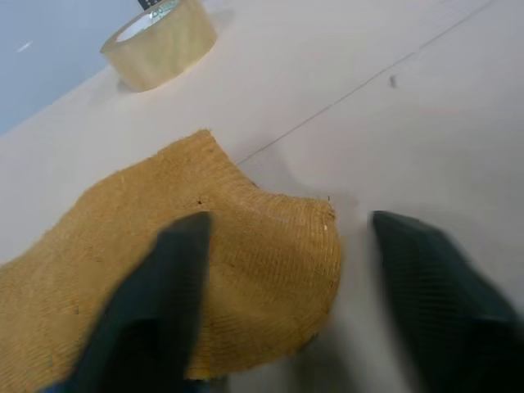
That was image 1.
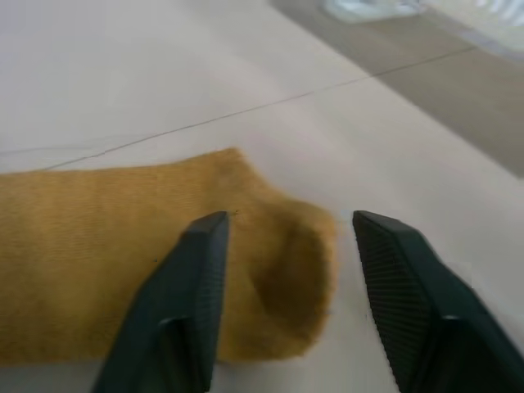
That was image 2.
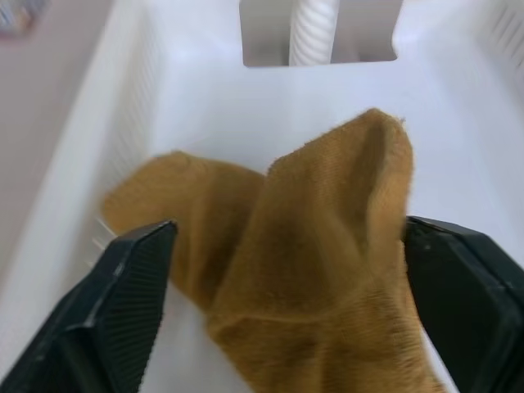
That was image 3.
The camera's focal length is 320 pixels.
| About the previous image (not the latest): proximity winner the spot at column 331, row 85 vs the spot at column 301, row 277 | the spot at column 301, row 277 |
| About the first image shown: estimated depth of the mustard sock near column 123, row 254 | 116 millimeters |
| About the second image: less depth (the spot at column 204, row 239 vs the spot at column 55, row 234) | the spot at column 204, row 239 |
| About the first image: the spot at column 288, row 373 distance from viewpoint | 87 millimeters |
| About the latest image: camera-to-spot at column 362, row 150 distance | 94 millimeters |
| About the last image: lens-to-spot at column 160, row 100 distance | 226 millimeters |
